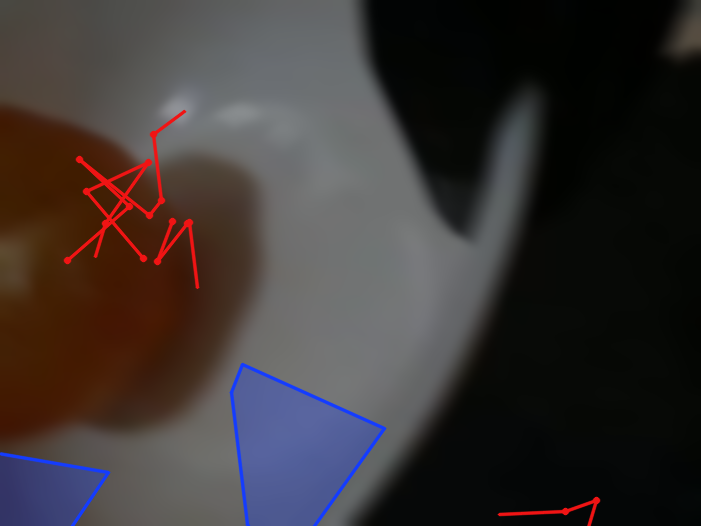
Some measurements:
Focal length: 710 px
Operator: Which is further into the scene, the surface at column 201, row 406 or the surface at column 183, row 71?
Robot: the surface at column 183, row 71
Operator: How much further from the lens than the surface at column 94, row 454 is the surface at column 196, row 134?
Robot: about 0.023 m
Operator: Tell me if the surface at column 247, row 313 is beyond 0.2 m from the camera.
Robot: nope
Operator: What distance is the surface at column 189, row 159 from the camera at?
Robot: about 0.165 m
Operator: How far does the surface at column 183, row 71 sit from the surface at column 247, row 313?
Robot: about 0.061 m
